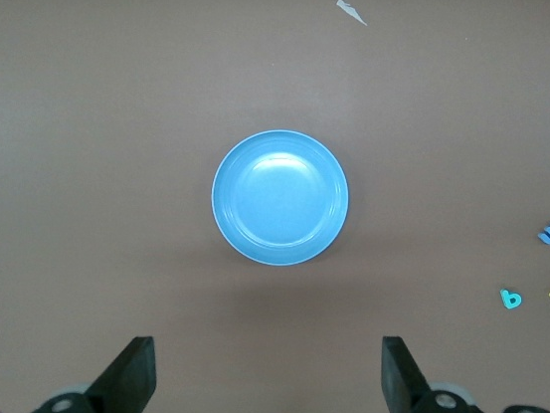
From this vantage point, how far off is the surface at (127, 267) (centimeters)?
60 centimeters

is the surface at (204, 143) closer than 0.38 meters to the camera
no

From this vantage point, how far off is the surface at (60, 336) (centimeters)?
62 centimeters

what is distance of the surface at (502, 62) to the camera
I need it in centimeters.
54 centimeters

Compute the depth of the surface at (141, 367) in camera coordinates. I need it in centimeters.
14 centimeters

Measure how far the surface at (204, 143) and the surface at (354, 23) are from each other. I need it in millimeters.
280 millimeters

